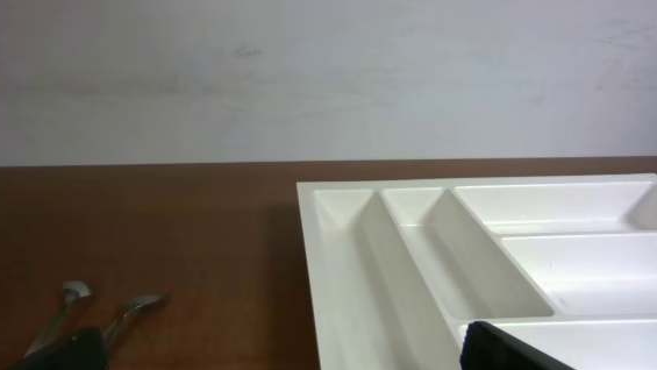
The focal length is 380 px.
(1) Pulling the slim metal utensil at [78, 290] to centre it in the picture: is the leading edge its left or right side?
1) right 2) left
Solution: 1
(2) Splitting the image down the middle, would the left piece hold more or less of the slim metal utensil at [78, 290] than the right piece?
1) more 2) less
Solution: 1
